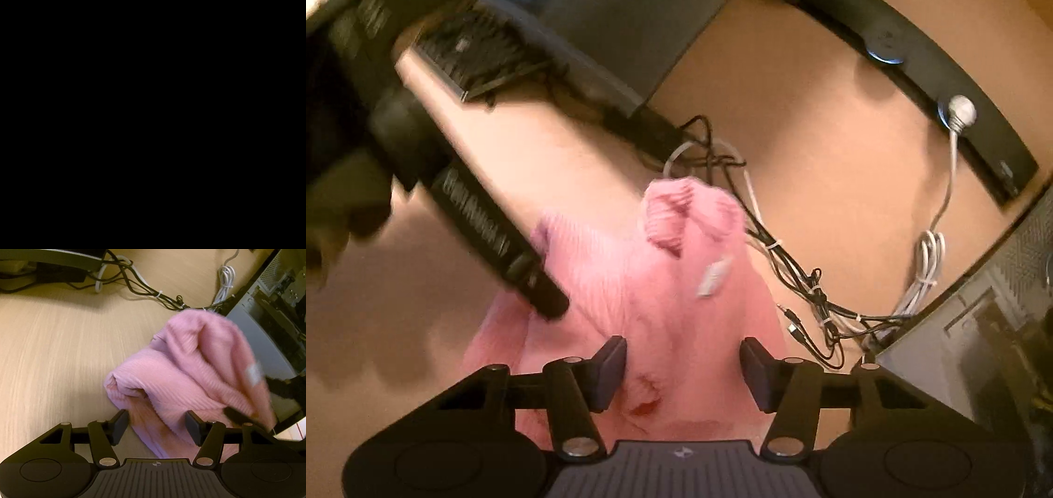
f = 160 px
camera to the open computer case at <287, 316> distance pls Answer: roughly 0.283 m
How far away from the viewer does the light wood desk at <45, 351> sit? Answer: roughly 0.158 m
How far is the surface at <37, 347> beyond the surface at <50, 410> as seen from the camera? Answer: roughly 0.029 m
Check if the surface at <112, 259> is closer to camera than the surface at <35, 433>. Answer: no
